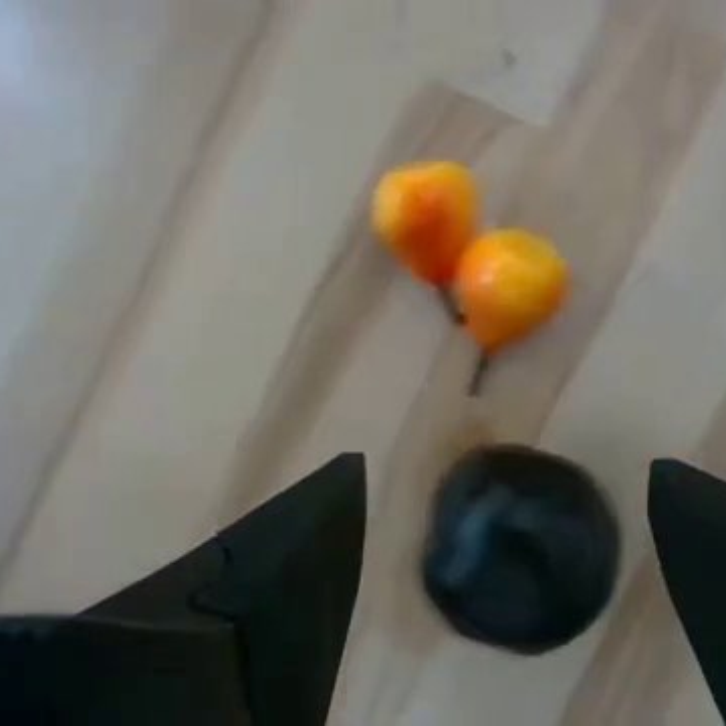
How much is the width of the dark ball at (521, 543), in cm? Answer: Roughly 4.6cm
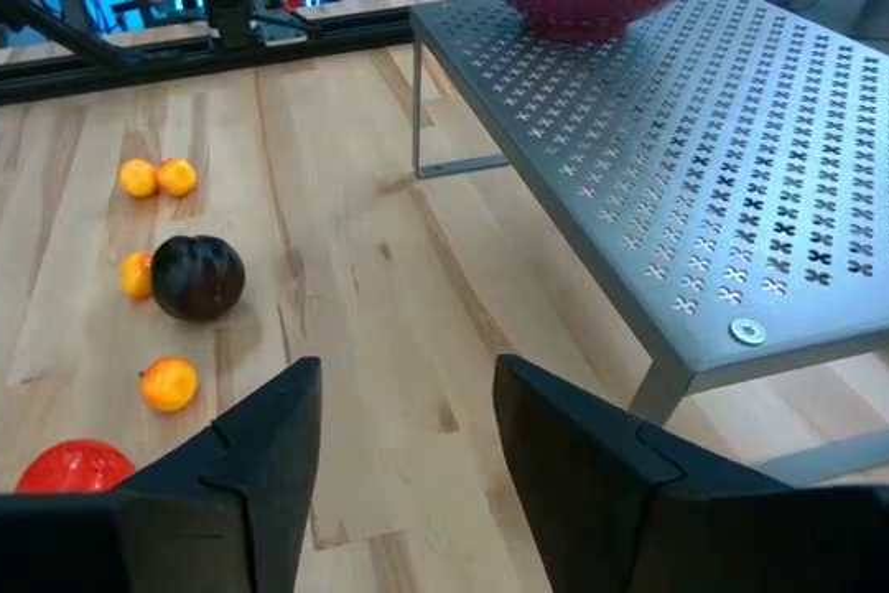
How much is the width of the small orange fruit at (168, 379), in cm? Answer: Roughly 3.0cm
